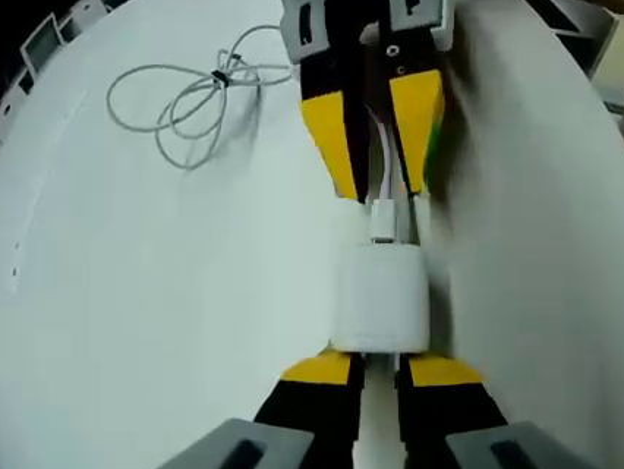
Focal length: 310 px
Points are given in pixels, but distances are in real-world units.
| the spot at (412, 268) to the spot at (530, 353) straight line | 3.1 in |
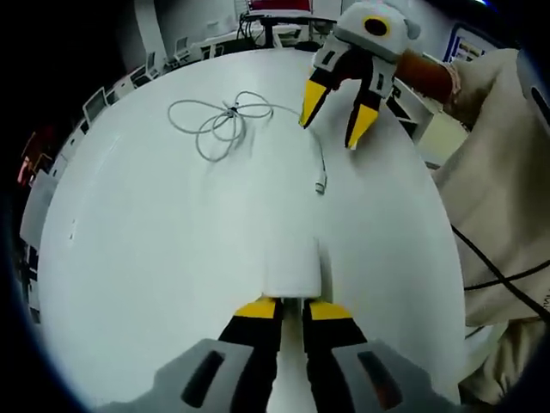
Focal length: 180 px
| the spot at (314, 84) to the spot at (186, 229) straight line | 7.6 in |
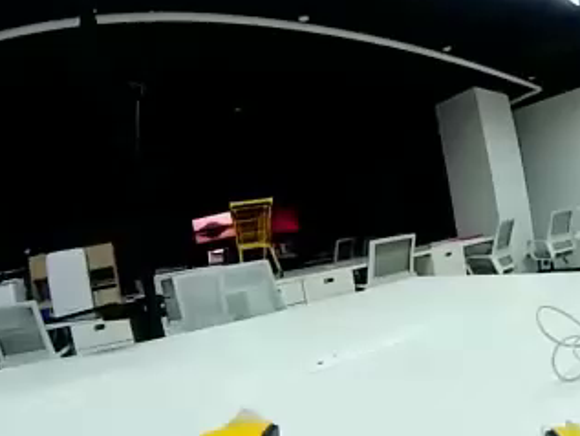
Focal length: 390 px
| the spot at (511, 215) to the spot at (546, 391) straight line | 169.5 in |
